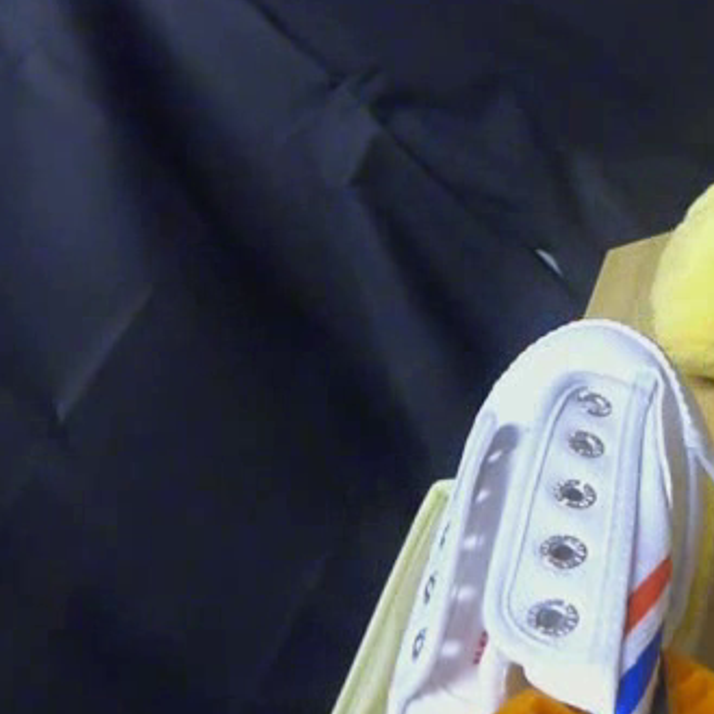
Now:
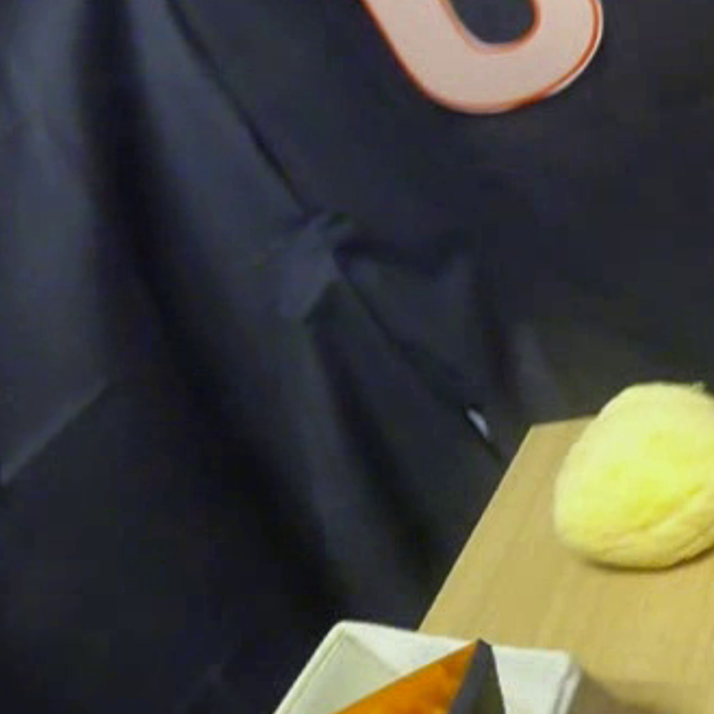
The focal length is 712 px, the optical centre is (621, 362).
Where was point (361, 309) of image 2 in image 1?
[408, 159]
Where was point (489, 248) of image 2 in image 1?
[534, 82]
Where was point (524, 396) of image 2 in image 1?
[592, 224]
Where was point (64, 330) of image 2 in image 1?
[96, 241]
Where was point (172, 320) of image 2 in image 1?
[210, 209]
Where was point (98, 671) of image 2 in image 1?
[188, 591]
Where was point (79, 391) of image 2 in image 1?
[123, 299]
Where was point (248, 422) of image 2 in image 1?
[308, 300]
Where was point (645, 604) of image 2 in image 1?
out of view
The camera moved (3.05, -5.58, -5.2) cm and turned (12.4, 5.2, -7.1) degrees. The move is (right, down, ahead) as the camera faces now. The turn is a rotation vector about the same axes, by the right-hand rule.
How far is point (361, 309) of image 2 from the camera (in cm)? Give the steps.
Same point in image 1: (408, 159)
Lens distortion: too large to triangulate
Estimated depth: about 96.3 cm
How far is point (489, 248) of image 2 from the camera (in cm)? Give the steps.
Same point in image 1: (534, 82)
Lens distortion: too large to triangulate
Estimated depth: about 94.2 cm
